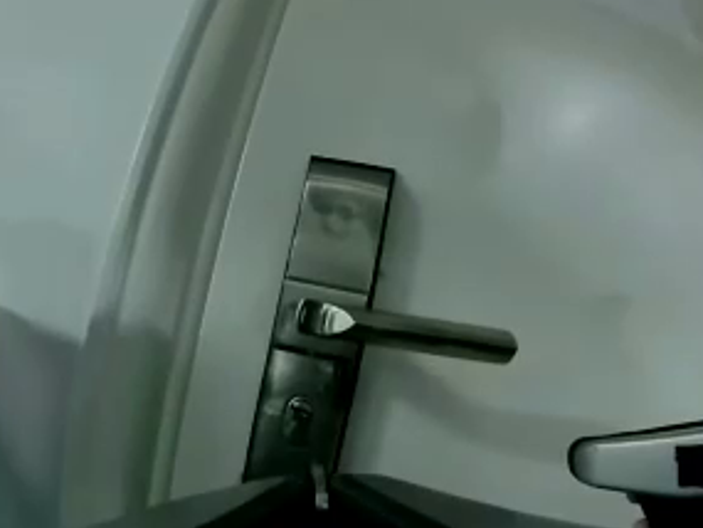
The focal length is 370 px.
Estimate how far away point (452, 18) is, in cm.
29.4
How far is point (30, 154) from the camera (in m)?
0.368
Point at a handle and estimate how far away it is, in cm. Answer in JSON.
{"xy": [321, 319], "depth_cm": 22.2}
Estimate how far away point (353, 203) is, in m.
0.280
